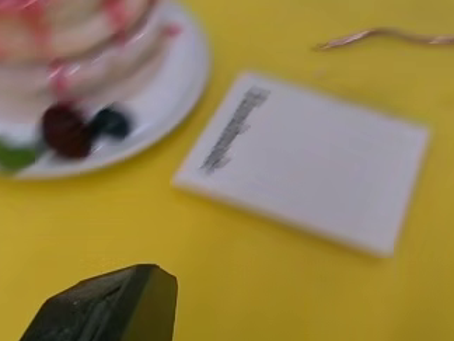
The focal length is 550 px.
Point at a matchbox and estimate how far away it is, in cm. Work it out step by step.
Location: (304, 157)
Opposite edges: (207, 126), (411, 195)
Span in pixels = √((411 - 207)² + (195 - 126)²) = 215 px
True span ≈ 8.7 cm
Depth = focal length · true span / span in pixels = 550 · 8.7 / 215 = 22.3 cm
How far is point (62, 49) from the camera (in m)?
0.191
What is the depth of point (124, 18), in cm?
20.6
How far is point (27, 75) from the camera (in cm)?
19.4
